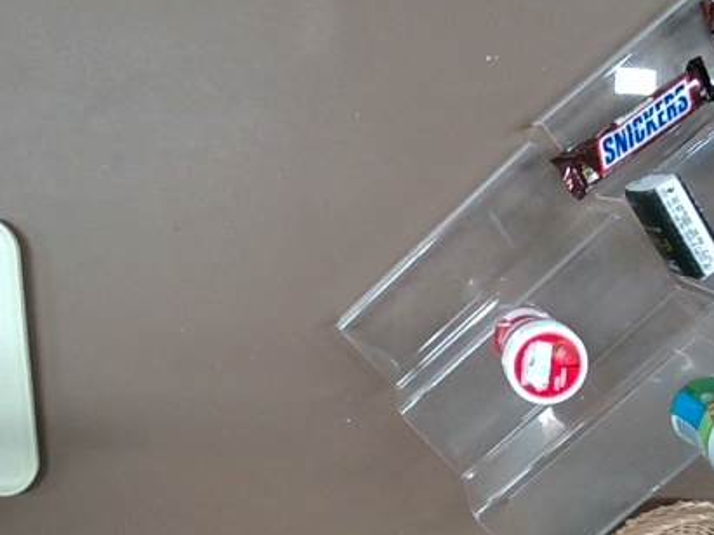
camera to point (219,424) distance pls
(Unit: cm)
Roughly 62 centimetres.
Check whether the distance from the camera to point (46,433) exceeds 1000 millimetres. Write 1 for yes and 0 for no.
0
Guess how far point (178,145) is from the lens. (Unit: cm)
Approximately 60 centimetres.
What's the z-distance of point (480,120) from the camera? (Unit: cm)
Roughly 58 centimetres.
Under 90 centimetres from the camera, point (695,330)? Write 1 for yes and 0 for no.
1
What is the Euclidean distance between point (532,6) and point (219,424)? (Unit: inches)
About 18 inches.
